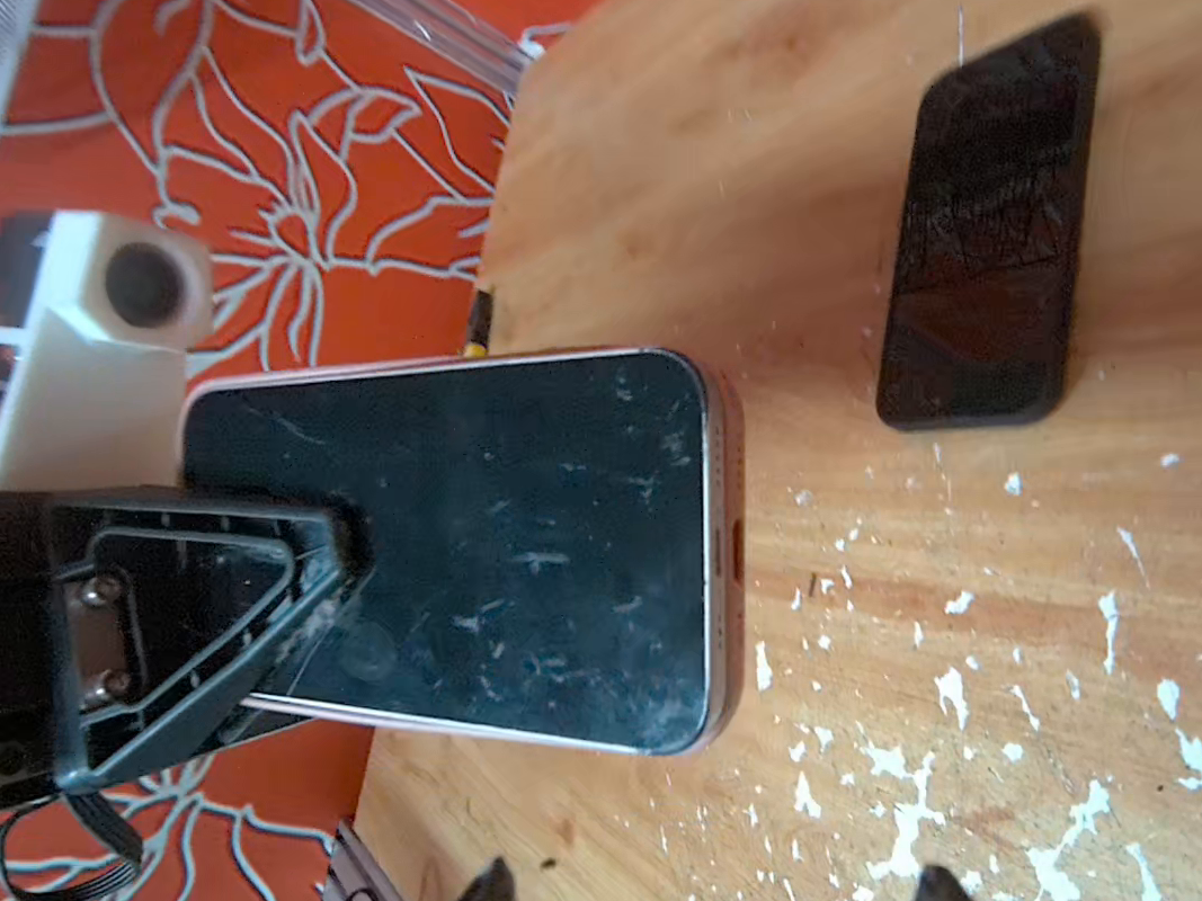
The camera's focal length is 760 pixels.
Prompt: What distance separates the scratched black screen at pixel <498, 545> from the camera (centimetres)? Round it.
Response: Approx. 15 cm

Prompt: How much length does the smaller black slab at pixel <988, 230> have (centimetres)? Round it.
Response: Approx. 15 cm

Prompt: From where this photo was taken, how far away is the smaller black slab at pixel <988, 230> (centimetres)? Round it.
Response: Approx. 29 cm

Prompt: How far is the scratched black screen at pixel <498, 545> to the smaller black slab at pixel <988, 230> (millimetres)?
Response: Approx. 228 mm

